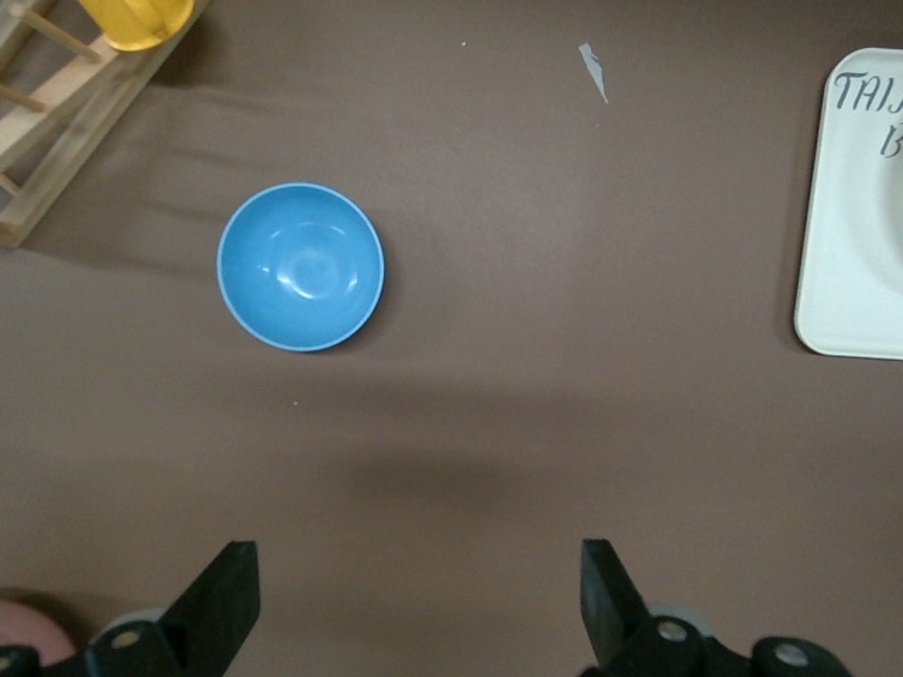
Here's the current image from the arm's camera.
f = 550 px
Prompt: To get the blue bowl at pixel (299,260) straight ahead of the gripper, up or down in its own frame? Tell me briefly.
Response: Go up.

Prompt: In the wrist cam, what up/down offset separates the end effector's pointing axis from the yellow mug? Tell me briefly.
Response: 272 millimetres up relative to the gripper axis.

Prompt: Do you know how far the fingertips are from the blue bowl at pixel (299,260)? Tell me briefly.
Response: The blue bowl is 362 millimetres away.

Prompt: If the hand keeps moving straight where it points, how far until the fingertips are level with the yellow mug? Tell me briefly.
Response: Roughly 250 millimetres ahead of the tips.

